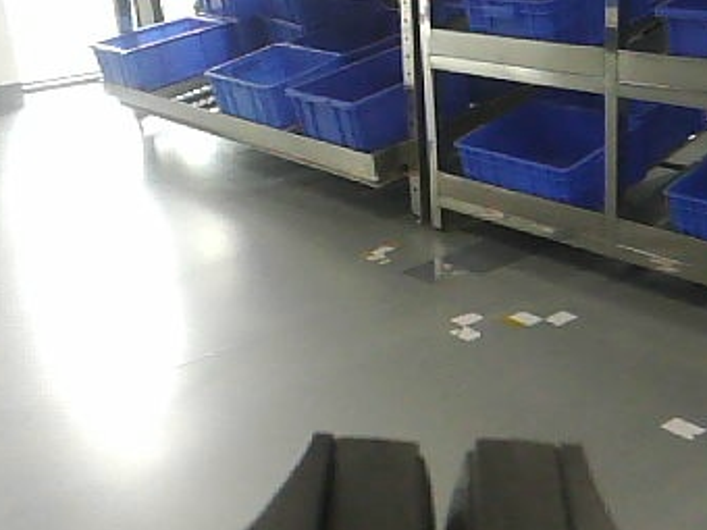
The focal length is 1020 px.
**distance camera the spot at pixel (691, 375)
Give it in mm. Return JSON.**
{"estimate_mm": 1957}

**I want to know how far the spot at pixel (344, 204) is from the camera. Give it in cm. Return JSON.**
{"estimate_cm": 309.0}

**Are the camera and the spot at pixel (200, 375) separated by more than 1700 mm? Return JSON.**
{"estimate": true}

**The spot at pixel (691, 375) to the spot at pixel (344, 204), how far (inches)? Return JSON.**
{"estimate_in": 54.4}

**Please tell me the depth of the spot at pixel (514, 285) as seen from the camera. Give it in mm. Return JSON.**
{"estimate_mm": 2437}

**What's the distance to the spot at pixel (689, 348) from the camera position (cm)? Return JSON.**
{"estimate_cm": 206.0}

